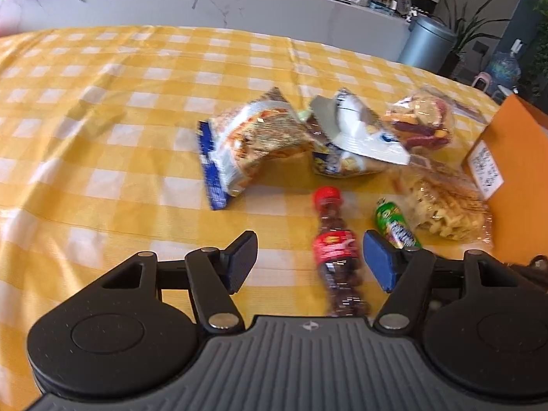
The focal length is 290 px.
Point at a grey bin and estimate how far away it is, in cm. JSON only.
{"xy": [430, 43], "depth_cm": 137.2}
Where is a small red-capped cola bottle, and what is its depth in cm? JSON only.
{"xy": [335, 250], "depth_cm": 17.7}
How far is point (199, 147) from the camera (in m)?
0.228
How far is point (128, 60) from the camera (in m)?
0.297
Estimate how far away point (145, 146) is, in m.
0.216
